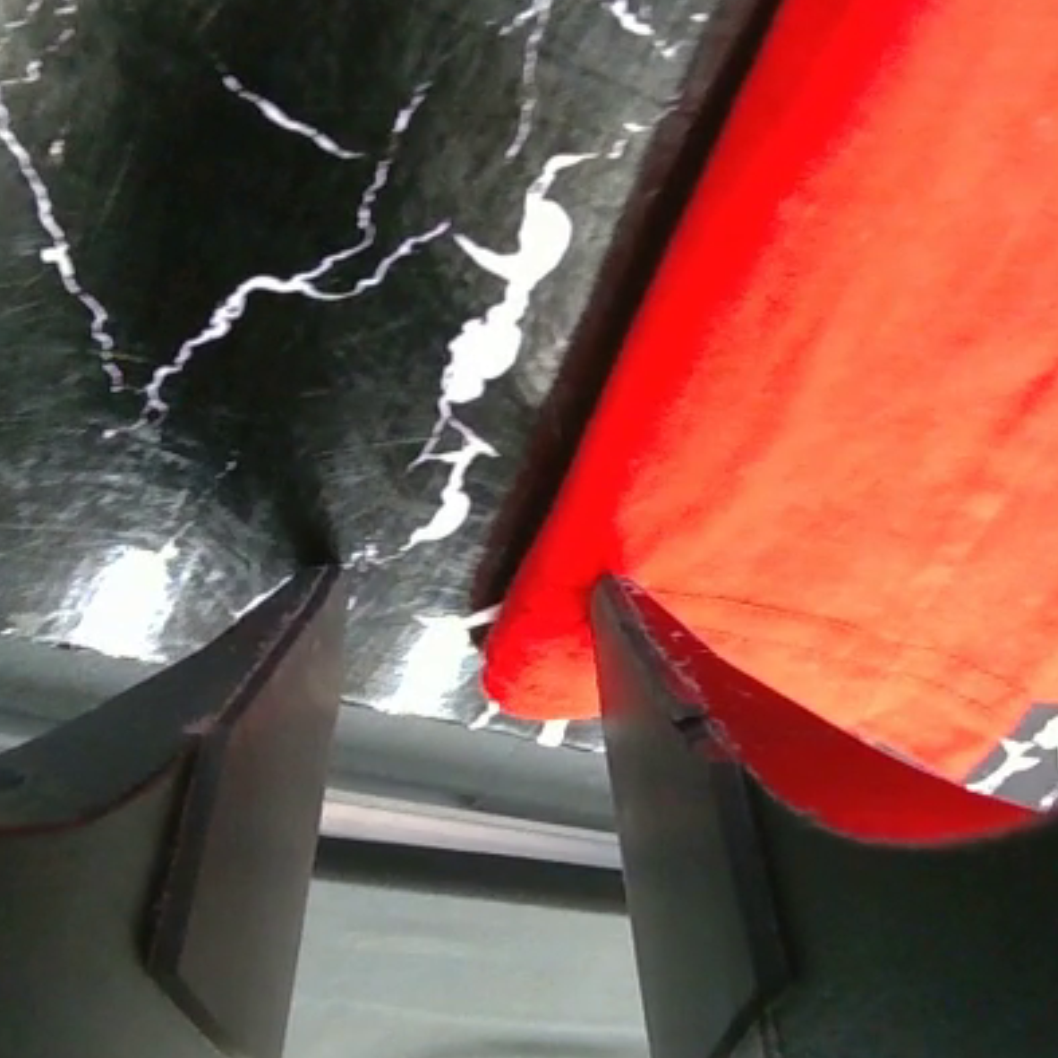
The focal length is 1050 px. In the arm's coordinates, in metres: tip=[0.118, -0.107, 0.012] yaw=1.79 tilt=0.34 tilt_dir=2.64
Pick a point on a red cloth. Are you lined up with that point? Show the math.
Red cloth: pixel (959, 436)
Spot straight below the gripper: (453, 578)
Gap right in the image ≈ 0.074 m
Gap up in the image ≈ 0.019 m
Image right, in the arm's axes = (cos(yaw), sin(yaw)) = (cos(1.79), sin(1.79)) = (-0.217, 0.976)
Image up, in the arm's axes = (-sin(yaw), cos(yaw)) = (-0.976, -0.217)
Move = gap right × image right + gap up × image up = 0.074 × (-0.217, 0.976) + 0.019 × (-0.976, -0.217) = (-0.035, 0.068) m
Goal = tip + move = (0.118, -0.107) + (-0.035, 0.068) = (0.083, -0.039) m
Distance to move = √((-0.035)² + 0.068²) = 0.076 m
Lined up (within 0.02 m)? 0.076 ≥ 0.02, so no
